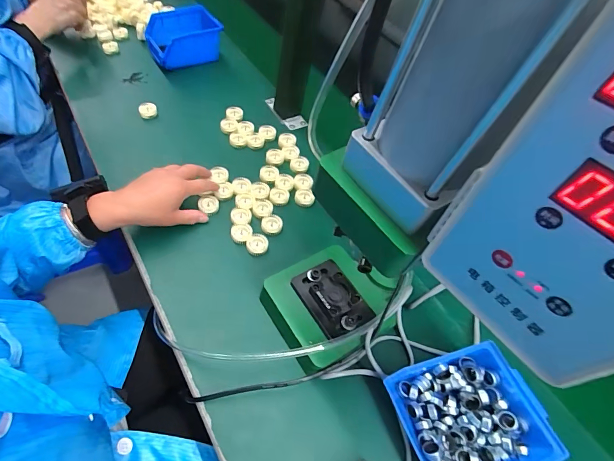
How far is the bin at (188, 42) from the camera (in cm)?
73.1
